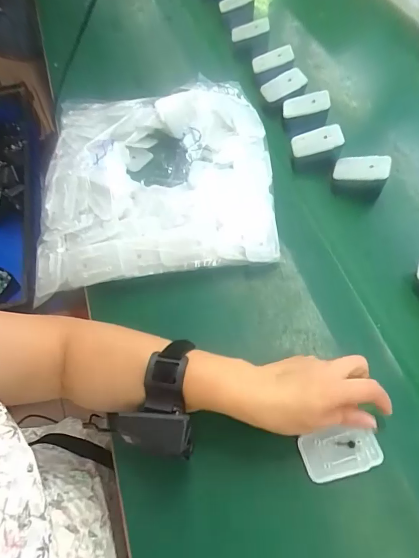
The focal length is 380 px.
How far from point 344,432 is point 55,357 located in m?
0.272

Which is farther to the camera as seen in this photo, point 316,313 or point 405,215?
point 405,215

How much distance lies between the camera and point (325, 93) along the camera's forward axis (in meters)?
0.562

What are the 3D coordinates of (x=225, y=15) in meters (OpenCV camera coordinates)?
(0.031, -0.506, 0.738)

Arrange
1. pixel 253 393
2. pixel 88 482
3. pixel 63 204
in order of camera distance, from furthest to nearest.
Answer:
pixel 63 204 > pixel 88 482 > pixel 253 393

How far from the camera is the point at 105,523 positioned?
1.255 ft

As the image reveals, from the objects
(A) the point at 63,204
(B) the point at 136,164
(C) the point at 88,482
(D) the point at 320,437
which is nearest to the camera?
(D) the point at 320,437

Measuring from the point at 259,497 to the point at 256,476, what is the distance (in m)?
0.017

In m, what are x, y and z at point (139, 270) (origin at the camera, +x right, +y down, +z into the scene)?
(-0.080, -0.010, 0.437)

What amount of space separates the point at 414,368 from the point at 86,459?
0.380 m

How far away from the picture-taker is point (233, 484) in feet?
1.144

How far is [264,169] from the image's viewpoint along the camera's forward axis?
508 millimetres

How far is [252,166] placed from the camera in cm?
50.5

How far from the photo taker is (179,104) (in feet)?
1.764

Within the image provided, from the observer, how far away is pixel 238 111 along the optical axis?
547 millimetres

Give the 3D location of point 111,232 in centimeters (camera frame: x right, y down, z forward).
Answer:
(-11.4, -5.4, 44.7)

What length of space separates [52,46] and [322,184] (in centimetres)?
112.0

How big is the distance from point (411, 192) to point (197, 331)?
1.110 feet

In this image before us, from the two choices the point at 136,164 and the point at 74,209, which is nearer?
the point at 74,209

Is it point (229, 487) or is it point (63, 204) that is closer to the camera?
point (229, 487)

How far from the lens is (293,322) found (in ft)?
1.389

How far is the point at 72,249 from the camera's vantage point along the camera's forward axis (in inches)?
17.40

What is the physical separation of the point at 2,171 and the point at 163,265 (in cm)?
50.4
